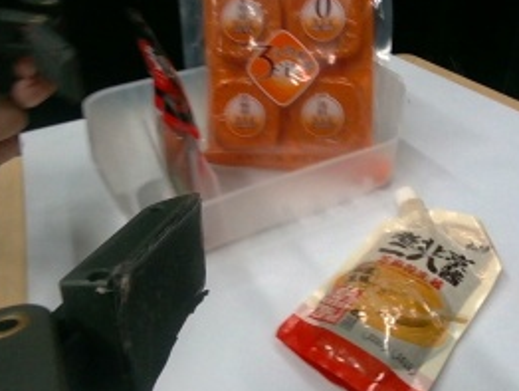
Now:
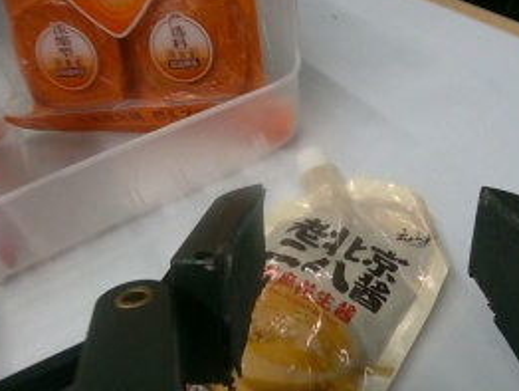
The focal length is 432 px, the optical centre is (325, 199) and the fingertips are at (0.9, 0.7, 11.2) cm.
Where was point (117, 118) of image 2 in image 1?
[266, 158]
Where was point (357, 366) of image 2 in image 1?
[445, 314]
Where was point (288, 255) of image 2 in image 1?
[396, 250]
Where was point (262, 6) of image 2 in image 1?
[377, 94]
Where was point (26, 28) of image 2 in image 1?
[221, 96]
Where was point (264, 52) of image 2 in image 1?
[374, 122]
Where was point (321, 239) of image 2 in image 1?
[415, 243]
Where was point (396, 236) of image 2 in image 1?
[466, 246]
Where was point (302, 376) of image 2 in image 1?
[413, 314]
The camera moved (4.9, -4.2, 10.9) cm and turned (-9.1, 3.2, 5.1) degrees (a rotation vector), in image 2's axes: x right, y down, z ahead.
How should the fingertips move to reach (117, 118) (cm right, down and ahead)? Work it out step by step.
In image 1: (266, 158)
Lens distortion: small
With the camera's turn undone = (266, 158) rotated by (9.1, -3.2, -5.1) degrees = (233, 93)
Shift in x = 233 − 117 = 116 px
Pixels from centre = 233 − 325 = -92 px
Depth = (focal length × move right − pixels from centre × move ahead) ÷ shift = (432 × 4.9 − (-92) × 10.9) ÷ 116 = (2116.8 − (-1002.8)) ÷ 116 = 3119.6 ÷ 116 = 26.9 cm
Right of the camera = (x − centre x) × depth ÷ focal length = (117 − 325) × 26.9 ÷ 432 = -13.0 cm
Down from the camera = (y − centre y) × depth ÷ focal length = (118 − 199) × 26.9 ÷ 432 = -5.0 cm
Offset = (right, down, depth) − fingertips = (-13.0, -5.0, 26.9) − (0.9, 0.7, 11.2) = (-13.9, -5.7, 15.7) cm
Is that point where the fingertips would close? no
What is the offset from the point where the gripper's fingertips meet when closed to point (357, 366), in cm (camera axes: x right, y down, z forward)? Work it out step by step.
In image 1: (445, 314)
Lens distortion: small
With the camera's turn undone = (445, 314) rotated by (9.1, -3.2, -5.1) degrees = (423, 232)
Shift in y = 232 − 366 = -134 px
Pixels from centre = 232 − 199 = 33 px
Depth = (focal length × move down − pixels from centre × move ahead) ÷ shift = (432 × (-4.2) − 33 × 10.9) ÷ (-134) = (-1814.4 − 359.7) ÷ (-134) = -2174.1 ÷ (-134) = 16.2 cm
Right of the camera = (x − centre x) × depth ÷ focal length = (357 − 325) × 16.2 ÷ 432 = 1.2 cm
Down from the camera = (y − centre y) × depth ÷ focal length = (366 − 199) × 16.2 ÷ 432 = 6.3 cm
Offset = (right, down, depth) − fingertips = (1.2, 6.3, 16.2) − (0.9, 0.7, 11.2) = (0.3, 5.6, 5.0) cm
Is that point where the fingertips would close? no
